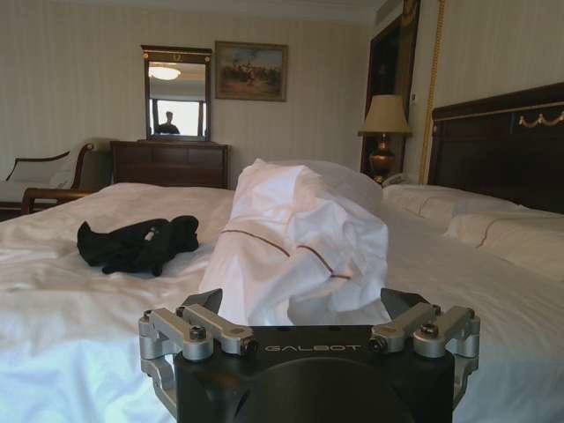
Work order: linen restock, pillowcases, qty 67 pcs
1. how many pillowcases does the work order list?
The work order lists 67 pcs of pillowcases.
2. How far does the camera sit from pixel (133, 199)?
154 cm.
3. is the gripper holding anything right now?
No, nothing in its grip.
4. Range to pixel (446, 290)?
81 cm.
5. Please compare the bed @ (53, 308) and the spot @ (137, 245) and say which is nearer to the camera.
The bed.
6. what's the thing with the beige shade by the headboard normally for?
Lighting the room.
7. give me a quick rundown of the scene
It's a bedroom with a wide bed covered in white bedding, with a crumpled white cloth and a small black cloth item on top. A dark wood headboard and pillows are on the right, with a lit-looking beige-shaded lamp nearby. A mirror and a framed painting are on the back wall, and an open gripper is at the bottom of the view.
